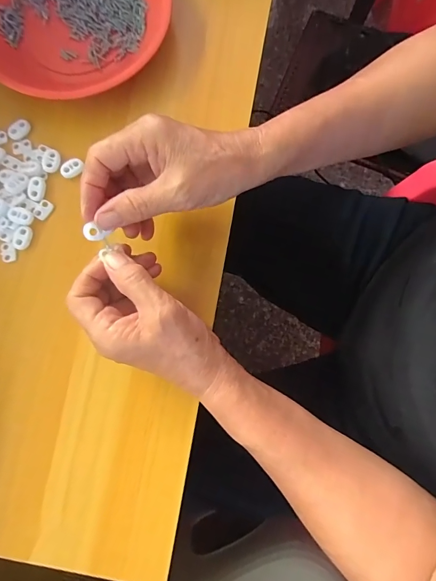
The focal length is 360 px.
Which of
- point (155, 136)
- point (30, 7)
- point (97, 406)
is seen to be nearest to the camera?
point (155, 136)

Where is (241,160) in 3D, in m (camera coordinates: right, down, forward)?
(0.017, -0.092, 0.252)

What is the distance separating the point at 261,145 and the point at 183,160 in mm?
59

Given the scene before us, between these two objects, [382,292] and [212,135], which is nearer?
[212,135]

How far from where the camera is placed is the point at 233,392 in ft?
0.875

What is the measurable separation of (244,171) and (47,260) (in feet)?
0.663

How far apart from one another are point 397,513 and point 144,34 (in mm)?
472

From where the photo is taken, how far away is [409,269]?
13.93 inches

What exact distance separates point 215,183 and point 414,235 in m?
0.262

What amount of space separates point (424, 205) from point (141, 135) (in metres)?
0.377

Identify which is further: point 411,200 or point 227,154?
point 411,200

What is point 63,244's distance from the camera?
337 mm

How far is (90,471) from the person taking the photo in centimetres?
29.7

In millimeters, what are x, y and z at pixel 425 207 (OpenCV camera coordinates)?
(259, -104, 450)

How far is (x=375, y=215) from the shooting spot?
455 millimetres

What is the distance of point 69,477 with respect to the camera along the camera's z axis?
296 millimetres

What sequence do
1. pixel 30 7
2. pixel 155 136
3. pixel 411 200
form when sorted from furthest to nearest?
pixel 411 200 → pixel 30 7 → pixel 155 136

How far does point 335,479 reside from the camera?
26.3cm

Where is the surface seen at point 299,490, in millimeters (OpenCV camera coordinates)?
(58, 144, 262)

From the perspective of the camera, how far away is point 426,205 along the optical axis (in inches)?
17.86

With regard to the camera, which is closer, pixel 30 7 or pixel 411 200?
pixel 30 7

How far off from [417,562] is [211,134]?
1.056ft

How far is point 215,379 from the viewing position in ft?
0.868
